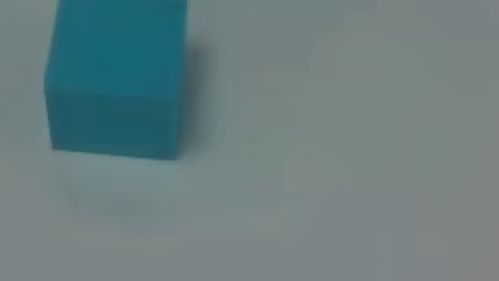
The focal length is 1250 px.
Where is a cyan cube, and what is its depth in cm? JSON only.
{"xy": [117, 42], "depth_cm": 40.1}
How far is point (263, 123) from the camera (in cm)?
42.7
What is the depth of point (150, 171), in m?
0.418
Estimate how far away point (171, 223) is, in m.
0.405
